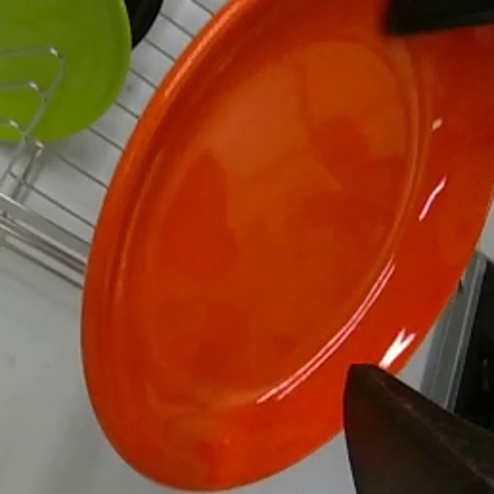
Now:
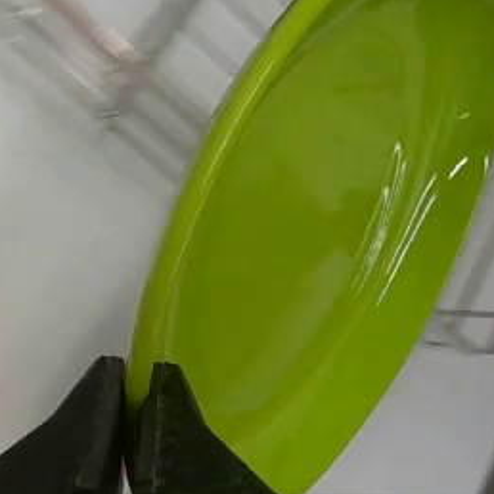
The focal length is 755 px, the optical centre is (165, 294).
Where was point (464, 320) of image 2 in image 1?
hidden
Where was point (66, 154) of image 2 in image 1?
out of view
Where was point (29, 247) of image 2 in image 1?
out of view
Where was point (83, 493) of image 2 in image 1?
on the gripper
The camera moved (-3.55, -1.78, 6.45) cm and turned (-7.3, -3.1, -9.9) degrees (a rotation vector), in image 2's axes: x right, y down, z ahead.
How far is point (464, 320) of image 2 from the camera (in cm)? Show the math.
Same point in image 1: hidden, so can't triangulate
Estimated depth ≈ 50.2 cm
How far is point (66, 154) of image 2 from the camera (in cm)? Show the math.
Same point in image 1: out of view, so can't triangulate
Estimated depth ≈ 39.0 cm
